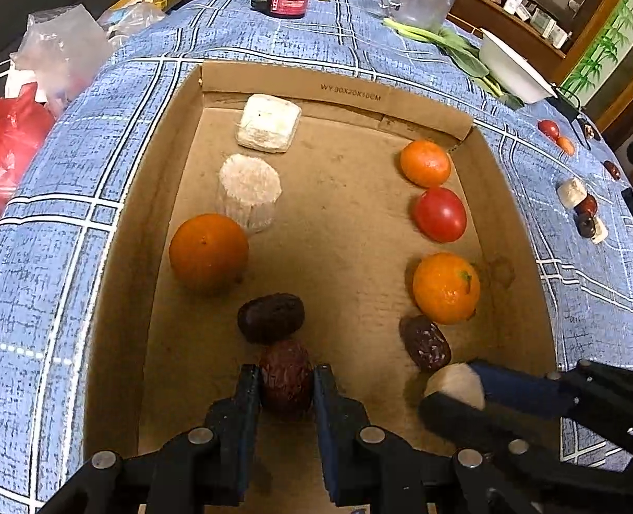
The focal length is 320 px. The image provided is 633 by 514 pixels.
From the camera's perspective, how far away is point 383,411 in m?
0.129

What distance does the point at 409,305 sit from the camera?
0.157m

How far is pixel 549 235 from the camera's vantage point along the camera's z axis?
9.13 inches

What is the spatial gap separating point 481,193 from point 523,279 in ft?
0.232

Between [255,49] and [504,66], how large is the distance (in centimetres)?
34.3

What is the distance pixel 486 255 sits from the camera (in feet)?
0.630

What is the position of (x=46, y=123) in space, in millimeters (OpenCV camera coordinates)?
(-483, -267, 395)

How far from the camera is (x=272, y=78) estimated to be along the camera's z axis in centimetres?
18.3

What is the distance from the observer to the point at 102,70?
20.0 cm

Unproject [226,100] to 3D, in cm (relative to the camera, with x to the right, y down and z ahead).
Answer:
(-5.8, -10.7, 19.2)

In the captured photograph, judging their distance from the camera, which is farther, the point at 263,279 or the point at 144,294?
the point at 263,279

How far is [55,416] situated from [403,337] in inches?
6.51

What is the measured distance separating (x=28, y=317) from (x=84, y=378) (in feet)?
0.140

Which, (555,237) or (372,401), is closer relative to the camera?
(372,401)

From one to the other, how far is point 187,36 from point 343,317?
0.878 feet

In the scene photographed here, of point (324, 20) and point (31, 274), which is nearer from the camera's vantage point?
point (31, 274)

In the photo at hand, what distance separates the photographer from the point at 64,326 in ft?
0.357

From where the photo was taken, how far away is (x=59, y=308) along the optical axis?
0.111 meters

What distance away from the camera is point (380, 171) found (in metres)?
0.200

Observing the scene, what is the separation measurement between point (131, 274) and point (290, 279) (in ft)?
0.232

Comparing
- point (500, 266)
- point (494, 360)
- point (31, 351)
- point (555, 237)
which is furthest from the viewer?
point (555, 237)

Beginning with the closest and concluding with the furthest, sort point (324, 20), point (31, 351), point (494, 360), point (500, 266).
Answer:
1. point (31, 351)
2. point (494, 360)
3. point (500, 266)
4. point (324, 20)

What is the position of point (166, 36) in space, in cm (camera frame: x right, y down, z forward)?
(-12.8, -20.6, 21.7)
